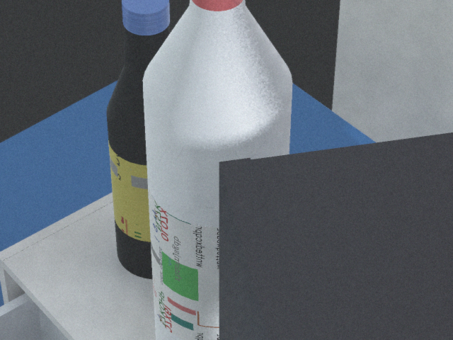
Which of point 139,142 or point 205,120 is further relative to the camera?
point 139,142

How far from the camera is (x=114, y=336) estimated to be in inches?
37.72

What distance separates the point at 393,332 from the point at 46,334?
64.0cm

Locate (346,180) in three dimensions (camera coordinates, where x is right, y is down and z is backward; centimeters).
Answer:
(4.5, 0.4, -50.5)

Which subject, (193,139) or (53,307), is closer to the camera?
(193,139)

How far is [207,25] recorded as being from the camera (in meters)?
0.751

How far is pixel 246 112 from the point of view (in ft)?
2.518

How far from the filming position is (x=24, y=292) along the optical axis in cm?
104.7

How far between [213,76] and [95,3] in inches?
92.57

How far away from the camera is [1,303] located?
1.197 m

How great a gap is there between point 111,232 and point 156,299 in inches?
5.31

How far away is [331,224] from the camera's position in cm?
48.9

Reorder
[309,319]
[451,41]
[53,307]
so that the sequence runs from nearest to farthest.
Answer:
[309,319] → [53,307] → [451,41]

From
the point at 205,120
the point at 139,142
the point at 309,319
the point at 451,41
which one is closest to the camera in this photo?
the point at 309,319

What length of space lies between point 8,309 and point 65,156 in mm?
330

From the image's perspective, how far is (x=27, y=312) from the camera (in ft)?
3.410

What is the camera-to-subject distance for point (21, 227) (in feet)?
4.147

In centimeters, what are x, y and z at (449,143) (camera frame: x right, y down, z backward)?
(8.5, -1.0, -52.0)

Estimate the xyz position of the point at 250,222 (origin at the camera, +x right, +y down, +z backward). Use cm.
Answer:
(0.9, 1.9, -48.8)

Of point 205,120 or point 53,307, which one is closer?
point 205,120

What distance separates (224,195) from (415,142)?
77 millimetres

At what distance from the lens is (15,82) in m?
2.870

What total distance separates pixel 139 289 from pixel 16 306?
0.341ft
